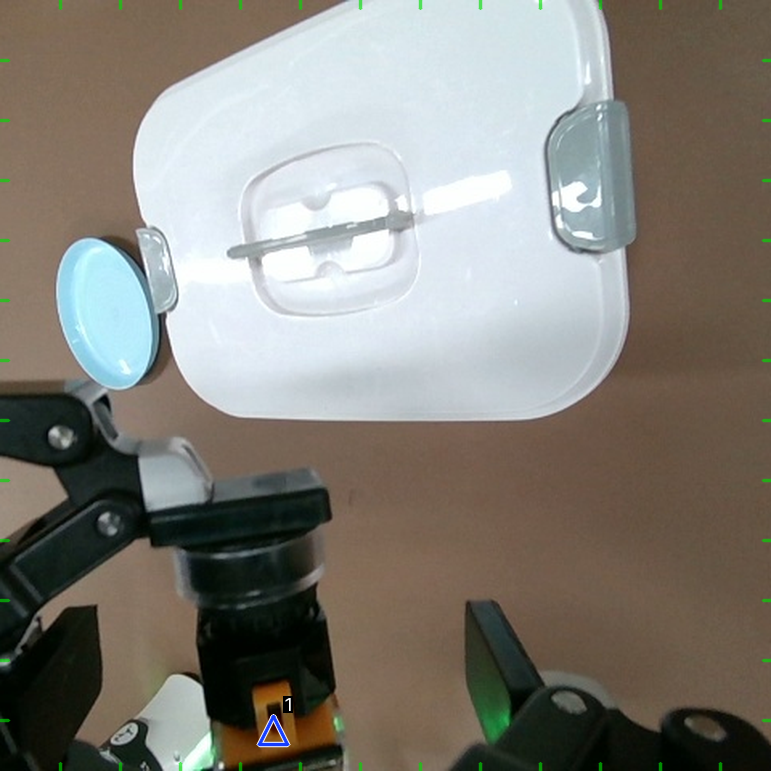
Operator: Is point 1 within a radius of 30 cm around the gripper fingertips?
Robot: yes
